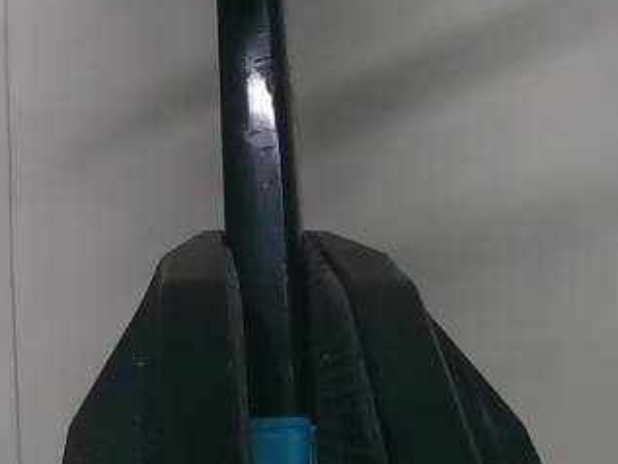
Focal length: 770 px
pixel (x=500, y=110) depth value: 175 mm
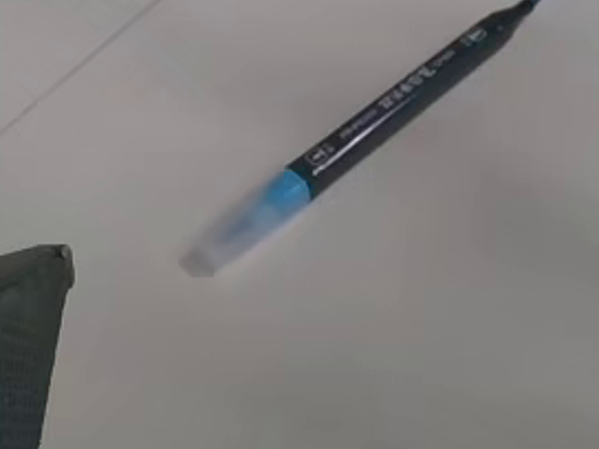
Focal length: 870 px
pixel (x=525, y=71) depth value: 259 mm
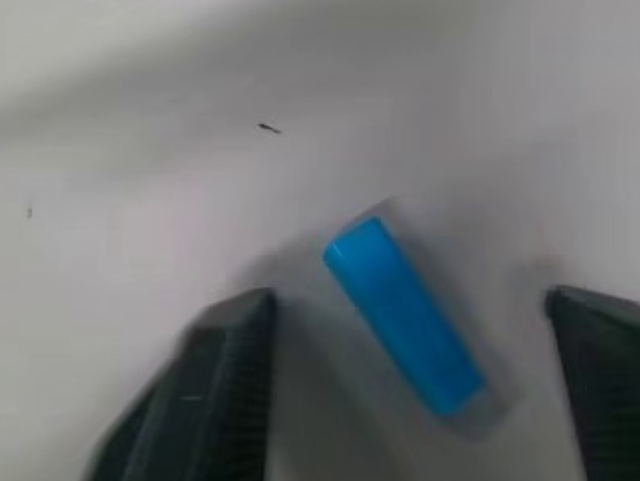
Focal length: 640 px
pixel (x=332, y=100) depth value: 121 mm
